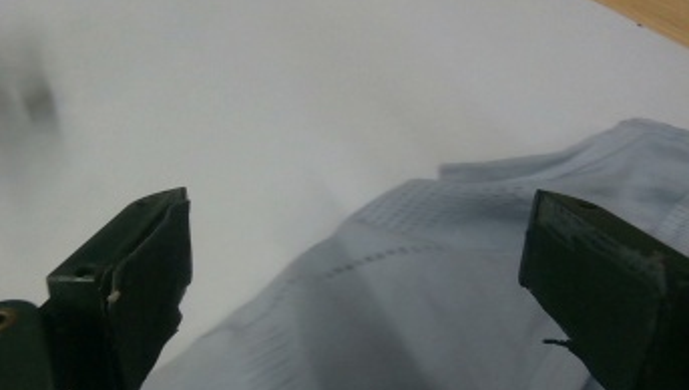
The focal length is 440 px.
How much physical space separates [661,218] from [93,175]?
300mm

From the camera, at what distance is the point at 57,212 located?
0.826 feet

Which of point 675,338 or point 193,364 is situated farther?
point 193,364

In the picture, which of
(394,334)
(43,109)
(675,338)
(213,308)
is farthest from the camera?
(43,109)

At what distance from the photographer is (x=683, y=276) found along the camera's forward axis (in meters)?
0.065

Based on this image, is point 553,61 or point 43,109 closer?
point 553,61

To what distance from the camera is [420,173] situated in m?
0.236

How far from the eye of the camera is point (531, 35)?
0.282 metres

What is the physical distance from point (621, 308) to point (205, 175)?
8.74 inches

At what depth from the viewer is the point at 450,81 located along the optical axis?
269mm

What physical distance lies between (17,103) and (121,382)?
13.44 inches

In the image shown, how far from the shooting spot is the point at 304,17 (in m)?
0.322

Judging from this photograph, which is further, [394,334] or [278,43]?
[278,43]

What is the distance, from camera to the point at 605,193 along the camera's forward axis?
20.1 cm

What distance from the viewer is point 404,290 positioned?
0.606 ft

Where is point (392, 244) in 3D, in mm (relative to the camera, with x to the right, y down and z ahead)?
(21, 22, 196)

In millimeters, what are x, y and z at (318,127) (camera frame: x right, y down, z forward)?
(-16, -40, 262)

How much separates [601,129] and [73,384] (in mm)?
255

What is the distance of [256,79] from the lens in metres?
0.292

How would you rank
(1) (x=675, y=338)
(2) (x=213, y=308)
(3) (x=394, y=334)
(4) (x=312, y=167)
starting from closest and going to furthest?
(1) (x=675, y=338)
(3) (x=394, y=334)
(2) (x=213, y=308)
(4) (x=312, y=167)

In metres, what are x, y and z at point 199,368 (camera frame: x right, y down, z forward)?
(-0.061, 0.073, 0.180)

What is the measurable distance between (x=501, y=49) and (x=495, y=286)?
0.533 ft

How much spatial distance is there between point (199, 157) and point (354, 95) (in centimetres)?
10.3
